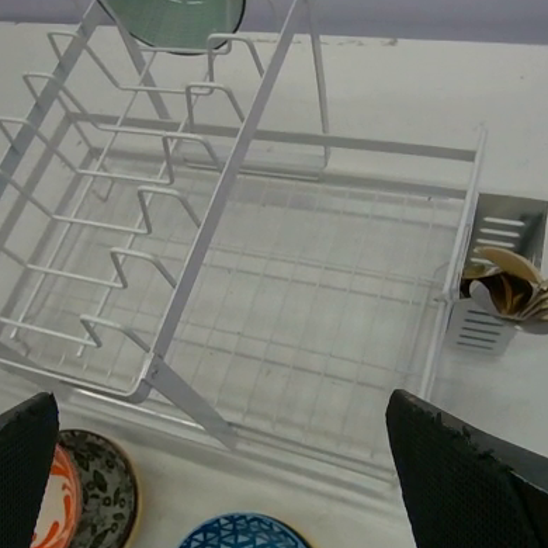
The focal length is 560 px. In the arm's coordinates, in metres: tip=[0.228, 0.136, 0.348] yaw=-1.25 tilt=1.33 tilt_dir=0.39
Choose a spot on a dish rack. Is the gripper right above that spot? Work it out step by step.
Dish rack: at (329, 316)
Going straight down, the gripper lands at: (331, 521)
Error right in the image ≈ 0.011 m
Error up in the image ≈ 0.182 m
Image right, in the arm's axes = (cos(yaw), sin(yaw)) = (cos(-1.25), sin(-1.25)) = (0.315, -0.949)
Image up, in the arm's axes = (-sin(yaw), cos(yaw)) = (0.949, 0.315)
Move = error right × image right + error up × image up = 0.011 × (0.315, -0.949) + 0.182 × (0.949, 0.315) = (0.176, 0.047) m
Goal = tip + move = (0.228, 0.136) + (0.176, 0.047) = (0.404, 0.183) m
Length of the move = √(0.176² + 0.047²) = 0.182 m
Lined up (within 0.02 m)? 0.182 ≥ 0.02, so no
